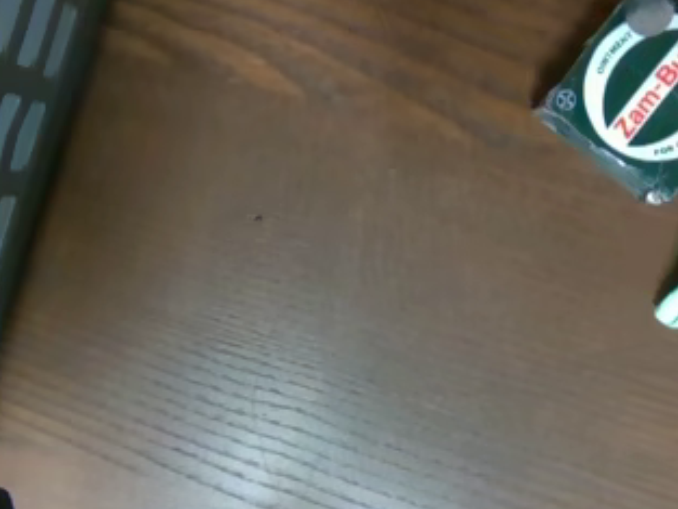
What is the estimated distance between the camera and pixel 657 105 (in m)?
0.266

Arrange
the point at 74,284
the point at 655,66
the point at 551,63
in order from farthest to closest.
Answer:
the point at 74,284, the point at 551,63, the point at 655,66

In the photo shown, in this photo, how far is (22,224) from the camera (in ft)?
0.935

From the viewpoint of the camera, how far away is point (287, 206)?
0.997ft

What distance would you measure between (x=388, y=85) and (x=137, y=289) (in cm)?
14.0

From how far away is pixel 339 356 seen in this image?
1.002ft

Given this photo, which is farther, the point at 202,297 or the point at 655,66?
the point at 202,297

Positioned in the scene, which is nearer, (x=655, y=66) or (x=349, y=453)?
(x=655, y=66)

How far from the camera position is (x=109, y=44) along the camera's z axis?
307 millimetres

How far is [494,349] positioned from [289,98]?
0.138 m

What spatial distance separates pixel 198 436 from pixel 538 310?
15.9 cm

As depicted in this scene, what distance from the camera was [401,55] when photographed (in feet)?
0.974

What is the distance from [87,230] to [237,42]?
0.104 meters

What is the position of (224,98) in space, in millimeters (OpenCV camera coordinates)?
(-49, -66, 304)

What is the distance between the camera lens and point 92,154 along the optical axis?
0.310 m

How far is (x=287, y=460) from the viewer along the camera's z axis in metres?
0.310

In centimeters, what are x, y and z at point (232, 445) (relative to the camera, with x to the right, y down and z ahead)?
(-4.7, 8.5, 31.1)

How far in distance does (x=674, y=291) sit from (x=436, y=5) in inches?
6.00

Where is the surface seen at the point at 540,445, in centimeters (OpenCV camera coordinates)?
(8.7, 8.3, 30.0)

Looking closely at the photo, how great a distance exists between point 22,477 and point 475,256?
0.228 m

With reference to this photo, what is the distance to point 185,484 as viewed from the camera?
314 mm

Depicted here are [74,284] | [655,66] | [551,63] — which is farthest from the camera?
[74,284]

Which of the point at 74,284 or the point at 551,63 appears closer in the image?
the point at 551,63
